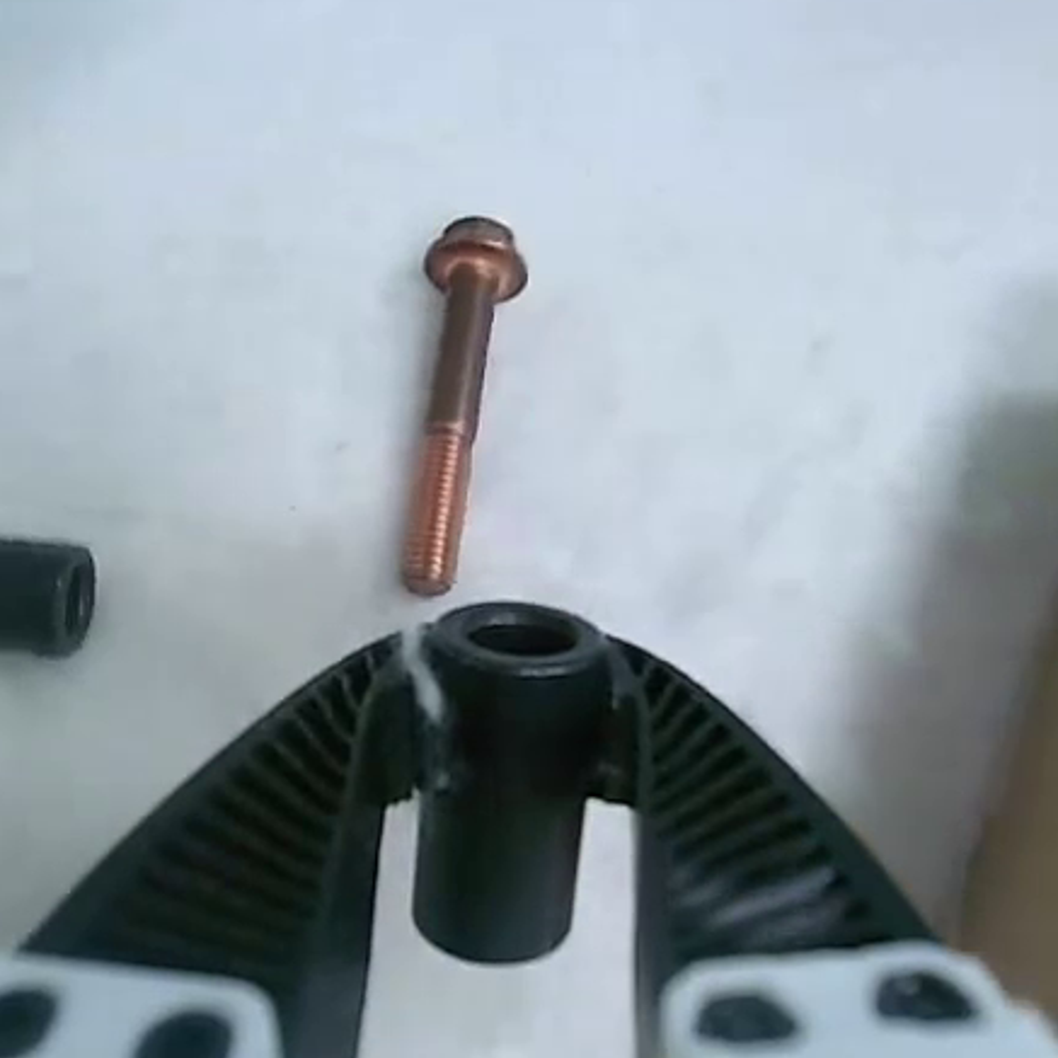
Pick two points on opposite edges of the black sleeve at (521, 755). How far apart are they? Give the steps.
Physical span ≈ 4.2 cm
Opposite edges: (516, 605), (529, 960)
Span in the image = √((529 - 516)² + (960 - 605)²) = 355 px
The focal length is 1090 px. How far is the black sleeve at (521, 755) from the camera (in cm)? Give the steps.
Distance = focal length × physical span / span in the image = 1090 × 4.2 / 355 = 12.9 cm
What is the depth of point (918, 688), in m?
0.202
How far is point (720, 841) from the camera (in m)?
0.096
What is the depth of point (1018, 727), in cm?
20.1
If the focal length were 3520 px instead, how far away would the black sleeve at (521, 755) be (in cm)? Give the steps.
Distance = focal length × physical span / span in the image = 3520 × 4.2 / 355 = 41.6 cm
